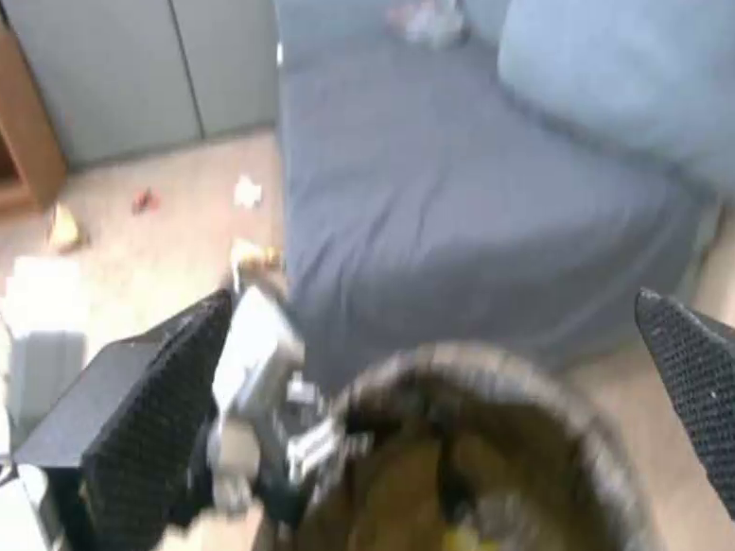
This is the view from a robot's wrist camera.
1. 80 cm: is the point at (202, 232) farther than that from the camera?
Yes
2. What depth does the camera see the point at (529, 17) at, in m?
Its depth is about 0.988 m.
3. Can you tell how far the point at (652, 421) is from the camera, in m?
Roughly 0.813 m.
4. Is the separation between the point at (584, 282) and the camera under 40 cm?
No
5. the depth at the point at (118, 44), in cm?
It's about 188.0 cm away.
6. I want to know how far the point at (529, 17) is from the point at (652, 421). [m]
Roughly 0.668 m.
